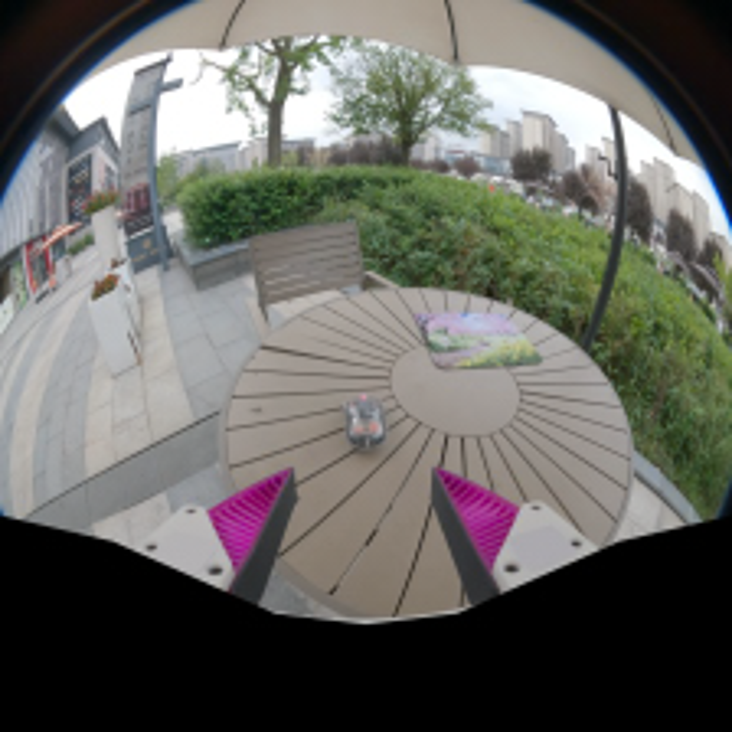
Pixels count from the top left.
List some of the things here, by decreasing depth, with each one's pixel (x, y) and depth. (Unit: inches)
green tree: [168, 181], 137.1 in
brown wooden chair: [289, 266], 44.5 in
colorful landscape placemat: [455, 341], 24.1 in

